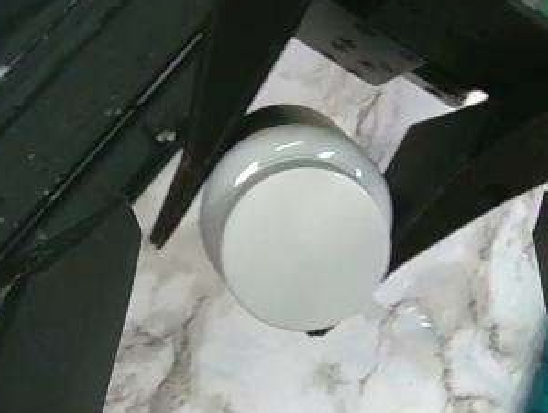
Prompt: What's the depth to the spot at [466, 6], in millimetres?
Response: ~152 millimetres

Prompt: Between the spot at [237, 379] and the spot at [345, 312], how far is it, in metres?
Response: ~0.236 metres

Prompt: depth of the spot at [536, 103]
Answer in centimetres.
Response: ~15.6 centimetres

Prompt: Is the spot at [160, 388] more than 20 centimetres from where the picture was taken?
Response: yes

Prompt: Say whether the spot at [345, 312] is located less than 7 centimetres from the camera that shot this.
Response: no

